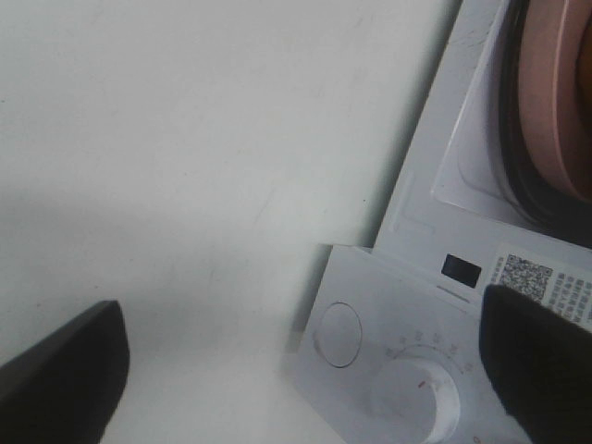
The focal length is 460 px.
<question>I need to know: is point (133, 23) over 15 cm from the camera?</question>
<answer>Yep</answer>
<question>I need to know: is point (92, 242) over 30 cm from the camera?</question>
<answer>Nope</answer>
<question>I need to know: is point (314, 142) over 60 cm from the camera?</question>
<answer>Nope</answer>
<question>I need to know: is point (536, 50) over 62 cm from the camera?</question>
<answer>Nope</answer>
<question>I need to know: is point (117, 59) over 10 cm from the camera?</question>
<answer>Yep</answer>
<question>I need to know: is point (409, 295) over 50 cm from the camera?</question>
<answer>Nope</answer>
